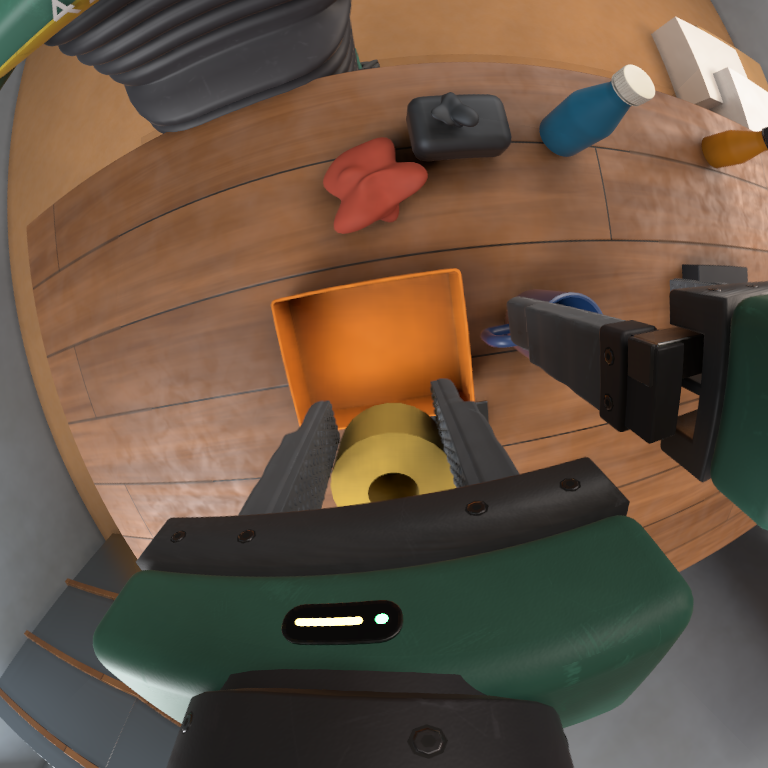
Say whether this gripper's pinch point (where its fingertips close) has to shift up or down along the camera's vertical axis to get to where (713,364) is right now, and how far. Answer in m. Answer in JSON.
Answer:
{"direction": "up", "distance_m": 0.019}

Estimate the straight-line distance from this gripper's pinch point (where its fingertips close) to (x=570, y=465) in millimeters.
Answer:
124

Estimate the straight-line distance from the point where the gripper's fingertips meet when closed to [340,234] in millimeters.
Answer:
235

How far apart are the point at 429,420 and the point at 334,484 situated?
0.06 m

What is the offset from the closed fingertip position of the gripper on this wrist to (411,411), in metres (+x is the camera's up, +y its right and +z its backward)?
(0.000, 0.014, 0.009)

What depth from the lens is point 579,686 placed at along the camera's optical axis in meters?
0.03

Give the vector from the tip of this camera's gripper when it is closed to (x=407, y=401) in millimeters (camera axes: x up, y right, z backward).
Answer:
(-5, 26, -200)

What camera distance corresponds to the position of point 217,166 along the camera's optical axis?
1.020 feet

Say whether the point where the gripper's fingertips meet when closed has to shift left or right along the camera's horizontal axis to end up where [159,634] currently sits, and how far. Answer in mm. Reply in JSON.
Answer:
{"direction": "left", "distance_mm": 40}

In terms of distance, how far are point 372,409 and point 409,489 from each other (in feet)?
0.15

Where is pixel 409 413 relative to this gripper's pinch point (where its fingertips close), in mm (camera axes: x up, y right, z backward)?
(0, 13, 12)

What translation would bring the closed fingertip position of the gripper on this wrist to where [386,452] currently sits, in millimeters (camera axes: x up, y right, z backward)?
(-16, 1, 35)

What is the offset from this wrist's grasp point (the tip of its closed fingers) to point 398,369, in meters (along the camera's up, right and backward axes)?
(0.030, 0.016, -0.195)

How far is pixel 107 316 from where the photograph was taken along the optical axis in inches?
14.33

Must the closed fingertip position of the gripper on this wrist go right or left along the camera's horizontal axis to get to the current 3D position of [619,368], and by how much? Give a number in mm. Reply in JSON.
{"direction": "right", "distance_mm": 59}

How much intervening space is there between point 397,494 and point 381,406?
0.154ft

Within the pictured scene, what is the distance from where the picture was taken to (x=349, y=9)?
223 millimetres

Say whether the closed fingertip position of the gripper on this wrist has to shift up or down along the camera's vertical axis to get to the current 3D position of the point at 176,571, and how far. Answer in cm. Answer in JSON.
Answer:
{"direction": "down", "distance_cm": 2.8}

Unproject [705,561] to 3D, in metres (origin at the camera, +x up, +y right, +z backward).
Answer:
(-0.961, 1.741, -1.114)

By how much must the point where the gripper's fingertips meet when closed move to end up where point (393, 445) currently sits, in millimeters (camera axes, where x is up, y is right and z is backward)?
(-12, 4, 35)
